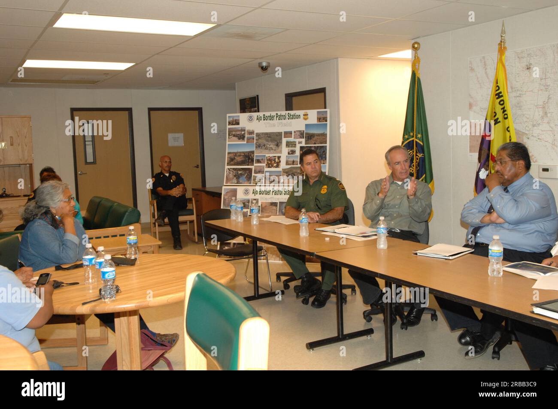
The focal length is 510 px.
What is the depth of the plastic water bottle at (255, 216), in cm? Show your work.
Opposite edges: (254, 205), (254, 225)
Physical span: about 18.9 cm
Span in pixels = 225 - 205 = 20 px
Distance from the camera = focal length * physical span / span in pixels = 510 * 18.9 / 20 = 481.9 cm
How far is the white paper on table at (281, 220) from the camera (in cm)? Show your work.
Opposite edges: (260, 219), (297, 222)
Physical span: about 36.3 cm
Span in pixels = sqrt((297 - 260)^2 + (222 - 219)^2) = 37 px
Distance from the camera = focal length * physical span / span in pixels = 510 * 36.3 / 37 = 500.4 cm
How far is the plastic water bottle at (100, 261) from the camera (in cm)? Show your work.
Opposite edges: (101, 246), (98, 272)
Physical span: about 14.9 cm
Span in pixels = sqrt((101 - 98)^2 + (272 - 246)^2) = 26 px
Distance from the camera = focal length * physical span / span in pixels = 510 * 14.9 / 26 = 292.3 cm
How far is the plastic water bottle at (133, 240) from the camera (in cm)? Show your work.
Opposite edges: (132, 225), (132, 258)
Physical span: about 21.8 cm
Span in pixels = 258 - 225 = 33 px
Distance from the camera = focal length * physical span / span in pixels = 510 * 21.8 / 33 = 336.9 cm
